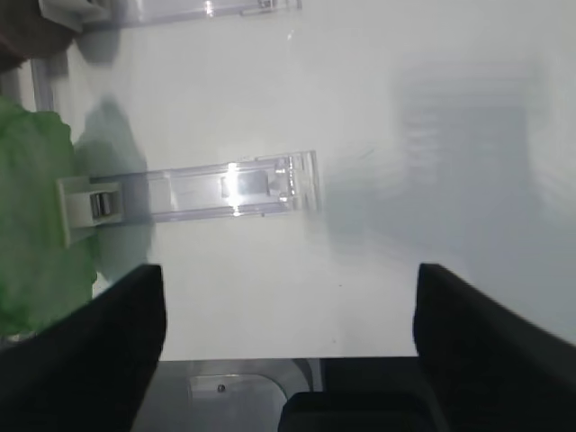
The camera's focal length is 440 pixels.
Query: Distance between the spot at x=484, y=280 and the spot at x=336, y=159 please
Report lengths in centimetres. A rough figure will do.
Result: 12 centimetres
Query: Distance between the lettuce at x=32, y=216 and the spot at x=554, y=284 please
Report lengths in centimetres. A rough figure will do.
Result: 29 centimetres
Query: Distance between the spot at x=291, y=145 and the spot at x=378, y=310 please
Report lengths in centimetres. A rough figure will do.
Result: 12 centimetres
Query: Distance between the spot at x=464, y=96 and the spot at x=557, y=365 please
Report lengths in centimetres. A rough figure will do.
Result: 22 centimetres
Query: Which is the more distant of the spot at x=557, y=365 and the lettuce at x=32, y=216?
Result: The lettuce at x=32, y=216
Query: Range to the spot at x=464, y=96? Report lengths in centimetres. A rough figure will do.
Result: 26 centimetres
